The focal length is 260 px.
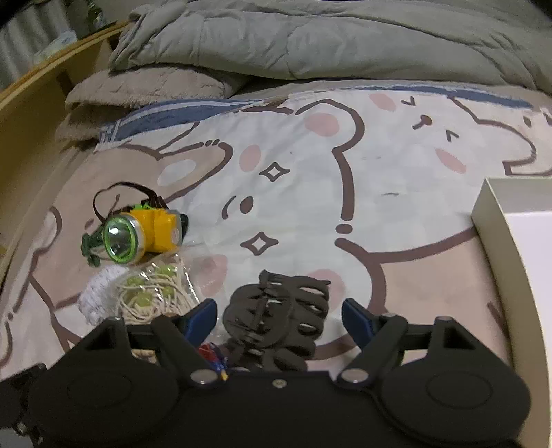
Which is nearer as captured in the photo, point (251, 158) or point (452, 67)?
point (251, 158)

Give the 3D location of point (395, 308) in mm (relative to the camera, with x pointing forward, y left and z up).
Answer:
(174, -85, -52)

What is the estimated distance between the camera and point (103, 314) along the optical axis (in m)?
0.201

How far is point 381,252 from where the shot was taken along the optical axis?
0.672 ft

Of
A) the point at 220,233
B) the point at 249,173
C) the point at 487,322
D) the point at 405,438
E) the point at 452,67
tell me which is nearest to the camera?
the point at 405,438

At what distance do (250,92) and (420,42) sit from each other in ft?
1.355

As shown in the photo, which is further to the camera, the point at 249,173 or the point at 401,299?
the point at 249,173

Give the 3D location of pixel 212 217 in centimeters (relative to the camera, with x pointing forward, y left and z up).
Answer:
(27.9, 7.8, 2.5)

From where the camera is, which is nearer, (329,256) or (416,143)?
(329,256)

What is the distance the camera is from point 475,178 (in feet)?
0.753

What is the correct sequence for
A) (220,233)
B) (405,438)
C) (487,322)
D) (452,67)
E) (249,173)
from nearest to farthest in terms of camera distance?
(405,438)
(487,322)
(220,233)
(249,173)
(452,67)

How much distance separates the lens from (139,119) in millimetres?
422

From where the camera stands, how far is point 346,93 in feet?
1.071

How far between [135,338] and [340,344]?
5.39 inches

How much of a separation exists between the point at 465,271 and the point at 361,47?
19.13 inches

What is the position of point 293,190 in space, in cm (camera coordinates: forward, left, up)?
(27.3, -1.3, 5.3)

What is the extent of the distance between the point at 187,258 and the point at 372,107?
0.307 m

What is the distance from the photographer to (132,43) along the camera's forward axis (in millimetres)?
340

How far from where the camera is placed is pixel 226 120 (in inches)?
14.87

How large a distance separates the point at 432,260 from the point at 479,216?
69 mm

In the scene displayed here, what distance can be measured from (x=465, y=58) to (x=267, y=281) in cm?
64.3

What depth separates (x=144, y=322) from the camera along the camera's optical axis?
6.99 inches

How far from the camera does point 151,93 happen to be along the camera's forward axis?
41.1 cm
